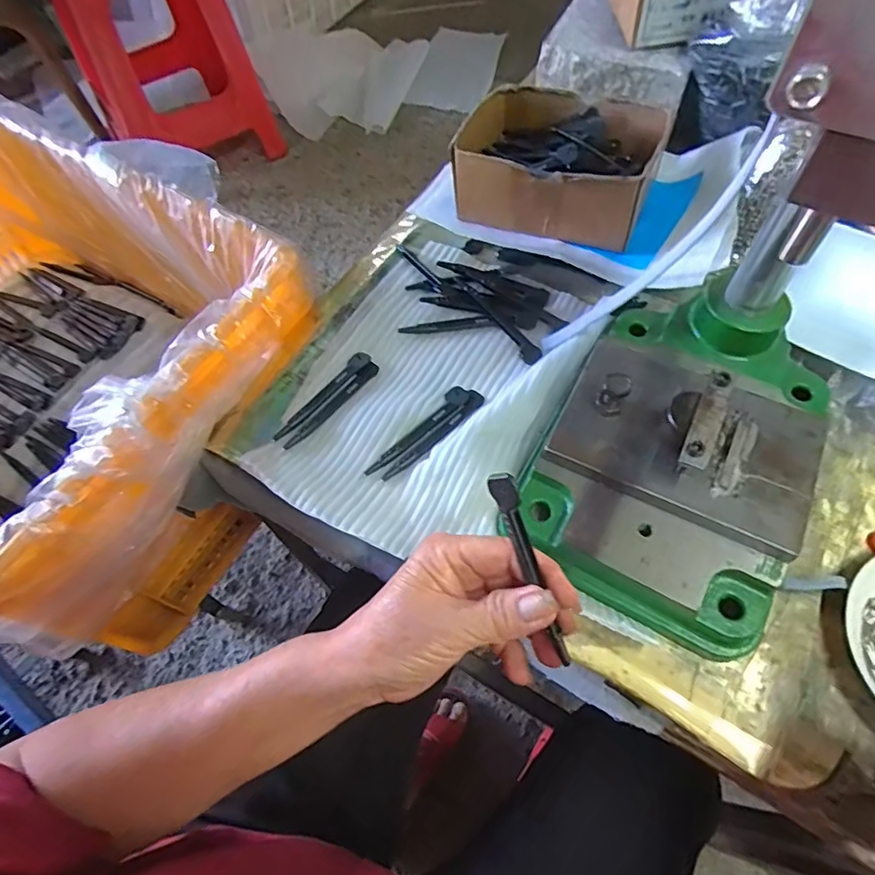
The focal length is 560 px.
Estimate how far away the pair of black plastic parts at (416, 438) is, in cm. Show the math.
Endpoints: (381, 478), (474, 390)
Real size ≈ 9.4 cm
Size in the image = √((474 - 381)² + (478 - 390)²) = 128 px
Distance = focal length · real size / size in the image = 560 · 9.4 / 128 = 41.1 cm
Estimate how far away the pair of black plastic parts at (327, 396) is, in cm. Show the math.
Endpoints: (371, 358), (283, 446)
Real size ≈ 9.5 cm
Size in the image = √((371 - 283)² + (446 - 358)²) = 124 px
Distance = focal length · real size / size in the image = 560 · 9.5 / 124 = 42.9 cm
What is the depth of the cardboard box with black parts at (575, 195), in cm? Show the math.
Endpoints: (450, 142), (651, 181)
Real size ≈ 18.3 cm
Size in the image = √((651 - 450)² + (181 - 142)²) = 205 px
Distance = focal length · real size / size in the image = 560 · 18.3 / 205 = 50.0 cm
